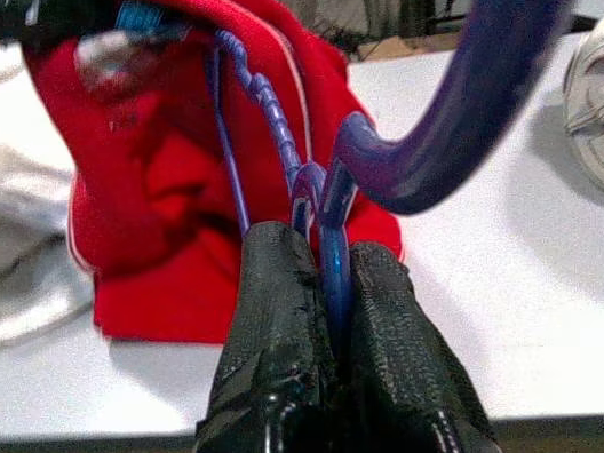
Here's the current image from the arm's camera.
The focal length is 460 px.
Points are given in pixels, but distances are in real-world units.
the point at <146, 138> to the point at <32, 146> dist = 122mm
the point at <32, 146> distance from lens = 295mm
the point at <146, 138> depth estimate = 226mm
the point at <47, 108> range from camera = 203mm
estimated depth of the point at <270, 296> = 68mm
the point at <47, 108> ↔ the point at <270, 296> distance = 186mm
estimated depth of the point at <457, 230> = 327mm
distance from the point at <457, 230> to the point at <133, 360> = 227mm
